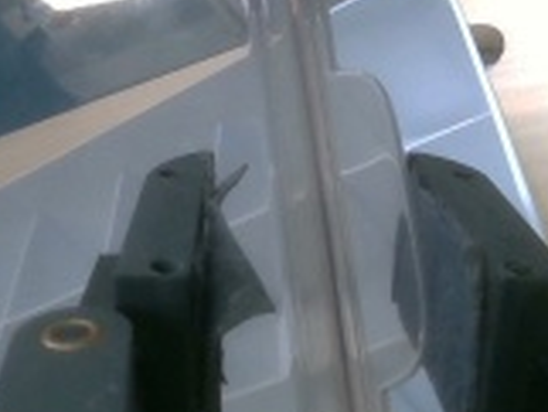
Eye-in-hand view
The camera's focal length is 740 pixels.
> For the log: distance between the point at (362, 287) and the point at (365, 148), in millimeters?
17 mm.
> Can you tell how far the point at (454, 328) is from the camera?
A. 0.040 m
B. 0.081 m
B
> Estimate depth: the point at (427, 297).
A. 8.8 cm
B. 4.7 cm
A
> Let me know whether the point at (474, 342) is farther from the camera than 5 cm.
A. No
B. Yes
B
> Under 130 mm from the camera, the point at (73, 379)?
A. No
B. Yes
B
